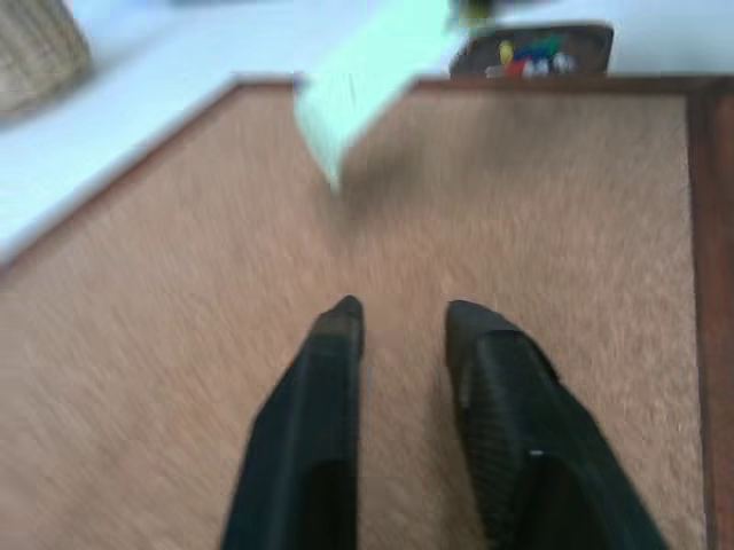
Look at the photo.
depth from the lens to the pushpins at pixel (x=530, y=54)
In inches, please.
The pushpins at pixel (x=530, y=54) lies at roughly 10.8 in from the camera.
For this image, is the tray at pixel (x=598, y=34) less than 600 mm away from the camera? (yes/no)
yes
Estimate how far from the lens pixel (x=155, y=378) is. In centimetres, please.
Pixel (x=155, y=378) has a depth from the camera of 14.3 cm.
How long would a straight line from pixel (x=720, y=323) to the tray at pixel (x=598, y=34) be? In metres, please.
Between pixel (x=720, y=323) and the tray at pixel (x=598, y=34), the distance is 0.242 m.
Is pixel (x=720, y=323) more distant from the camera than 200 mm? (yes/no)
no
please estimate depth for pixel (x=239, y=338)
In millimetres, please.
From where the picture was taken, pixel (x=239, y=338) is about 149 mm away.
